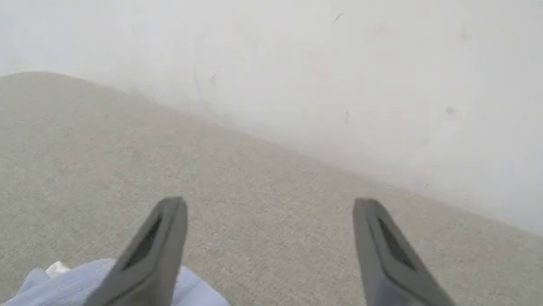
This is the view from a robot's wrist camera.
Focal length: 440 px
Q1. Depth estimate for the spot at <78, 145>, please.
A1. Estimated at 44cm.

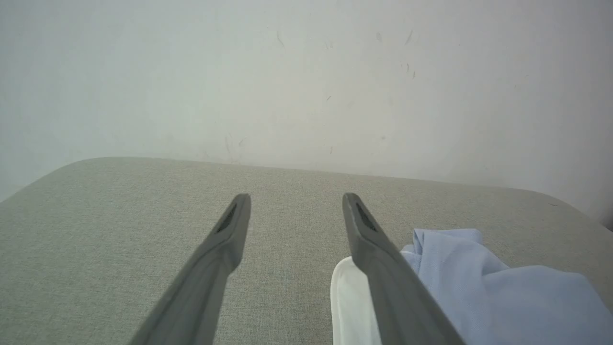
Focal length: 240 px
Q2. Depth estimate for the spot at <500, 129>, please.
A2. Estimated at 60cm.

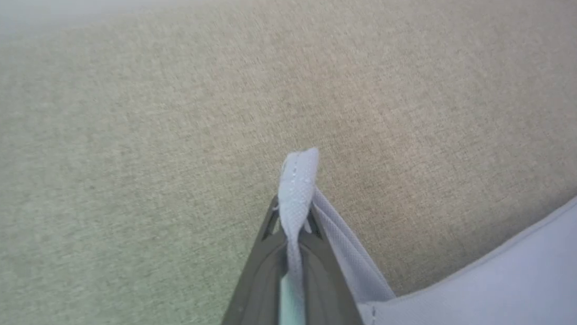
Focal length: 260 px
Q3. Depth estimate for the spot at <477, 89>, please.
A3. Estimated at 19cm.

